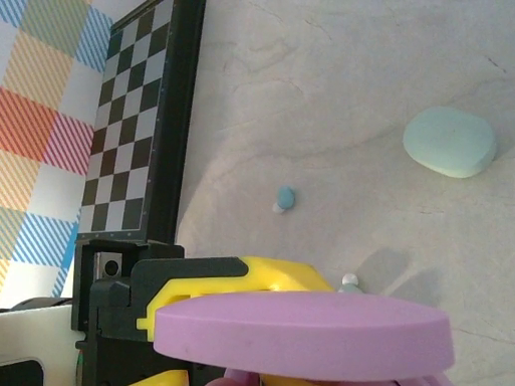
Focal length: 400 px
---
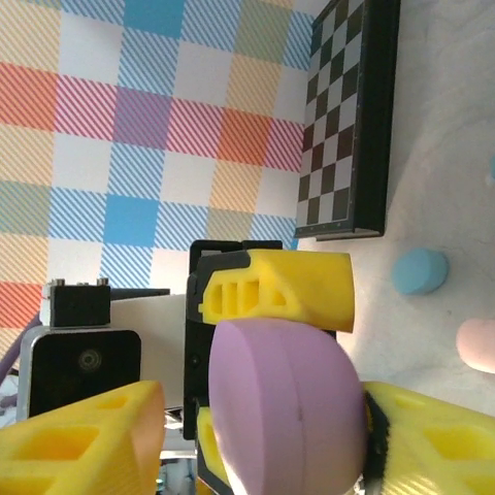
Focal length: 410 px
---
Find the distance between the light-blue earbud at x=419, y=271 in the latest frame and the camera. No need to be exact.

0.39 m

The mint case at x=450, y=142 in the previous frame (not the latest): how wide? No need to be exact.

0.04 m

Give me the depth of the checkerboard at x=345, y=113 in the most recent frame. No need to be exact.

0.52 m

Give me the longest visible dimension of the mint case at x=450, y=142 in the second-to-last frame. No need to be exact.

0.06 m

